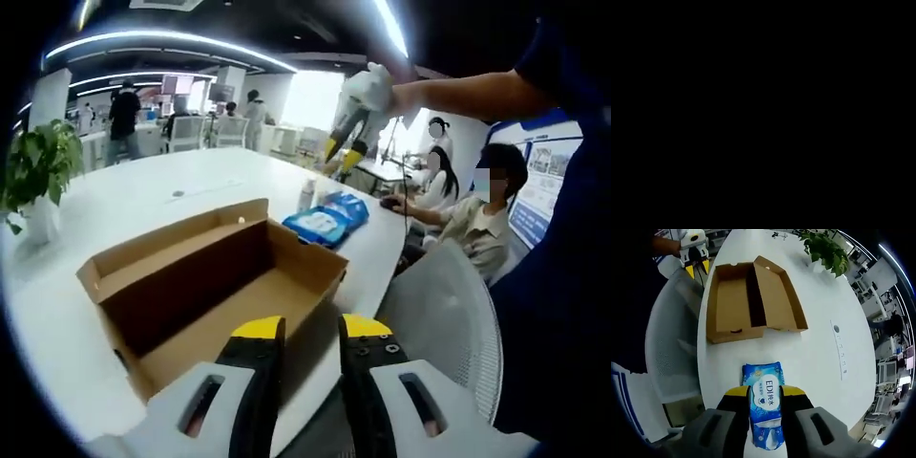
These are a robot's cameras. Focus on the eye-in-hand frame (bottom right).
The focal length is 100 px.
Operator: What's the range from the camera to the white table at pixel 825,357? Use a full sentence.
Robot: Looking through the camera, the white table at pixel 825,357 is about 34.9 cm away.
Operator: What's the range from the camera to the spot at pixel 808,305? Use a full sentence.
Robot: Looking through the camera, the spot at pixel 808,305 is about 40.1 cm away.
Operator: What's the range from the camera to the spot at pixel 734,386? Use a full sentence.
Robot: Looking through the camera, the spot at pixel 734,386 is about 27.8 cm away.
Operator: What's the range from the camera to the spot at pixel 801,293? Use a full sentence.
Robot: Looking through the camera, the spot at pixel 801,293 is about 41.3 cm away.
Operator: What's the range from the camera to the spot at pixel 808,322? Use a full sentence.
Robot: Looking through the camera, the spot at pixel 808,322 is about 37.6 cm away.
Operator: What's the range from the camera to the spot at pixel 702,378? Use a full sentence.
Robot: Looking through the camera, the spot at pixel 702,378 is about 26.6 cm away.
